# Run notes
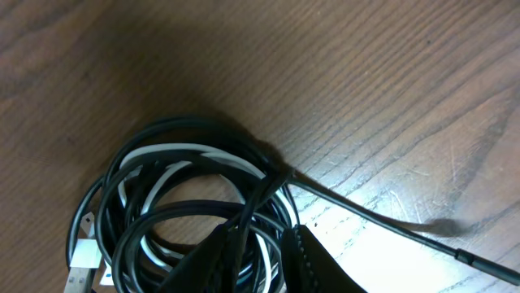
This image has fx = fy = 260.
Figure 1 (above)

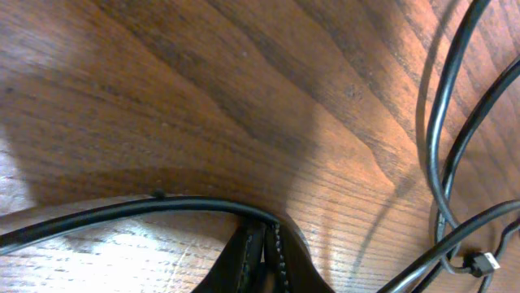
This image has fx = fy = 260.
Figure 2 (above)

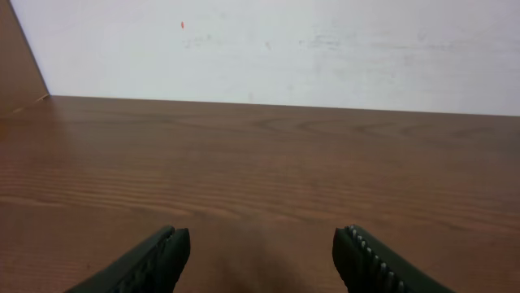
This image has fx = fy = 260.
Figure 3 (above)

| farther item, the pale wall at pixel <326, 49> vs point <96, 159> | The pale wall at pixel <326, 49> |
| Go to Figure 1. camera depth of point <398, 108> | 0.147 m |
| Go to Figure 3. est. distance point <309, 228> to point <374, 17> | 0.431 m |
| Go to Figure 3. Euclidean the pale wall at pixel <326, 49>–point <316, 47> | 0.021 m |
